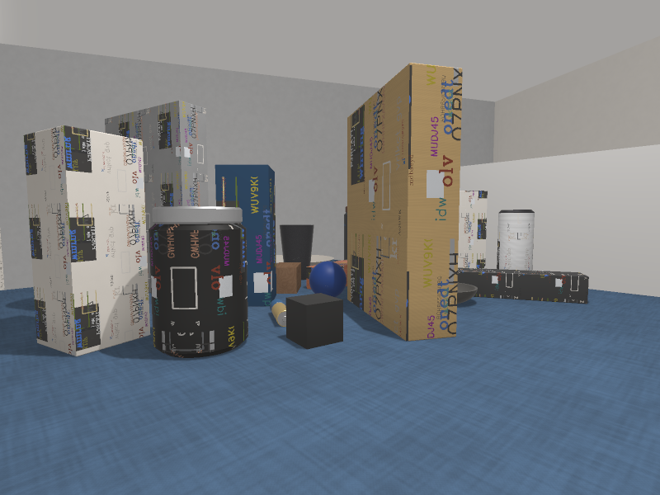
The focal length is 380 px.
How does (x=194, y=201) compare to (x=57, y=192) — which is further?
(x=194, y=201)

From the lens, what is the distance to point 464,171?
99.7cm

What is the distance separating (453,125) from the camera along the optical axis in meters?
0.37

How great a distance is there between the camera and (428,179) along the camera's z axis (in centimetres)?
36.4

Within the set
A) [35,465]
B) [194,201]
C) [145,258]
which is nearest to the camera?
[35,465]

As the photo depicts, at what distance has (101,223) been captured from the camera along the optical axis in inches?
13.62

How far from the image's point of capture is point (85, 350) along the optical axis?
33.8 cm

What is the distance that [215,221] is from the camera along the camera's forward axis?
0.33 metres

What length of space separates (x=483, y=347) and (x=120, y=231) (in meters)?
0.36

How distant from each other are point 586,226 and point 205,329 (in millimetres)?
817

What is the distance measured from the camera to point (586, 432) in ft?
0.70

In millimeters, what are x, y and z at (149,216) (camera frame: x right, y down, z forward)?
(-290, -50, 605)

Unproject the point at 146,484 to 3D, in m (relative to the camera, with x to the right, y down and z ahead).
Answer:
(-0.084, 0.109, 0.172)

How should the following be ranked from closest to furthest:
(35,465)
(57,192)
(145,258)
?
(35,465)
(57,192)
(145,258)

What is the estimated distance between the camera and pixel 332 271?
54.5 cm

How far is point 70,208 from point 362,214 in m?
0.31

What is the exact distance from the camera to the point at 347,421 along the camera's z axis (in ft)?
0.74

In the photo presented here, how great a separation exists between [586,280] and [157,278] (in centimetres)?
54.7

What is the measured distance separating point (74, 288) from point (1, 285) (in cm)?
182.7

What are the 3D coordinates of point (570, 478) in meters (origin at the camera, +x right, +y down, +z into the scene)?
(0.112, 0.108, 0.175)

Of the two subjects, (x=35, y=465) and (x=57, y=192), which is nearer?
(x=35, y=465)

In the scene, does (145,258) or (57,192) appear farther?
(145,258)

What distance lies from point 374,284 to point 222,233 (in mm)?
199
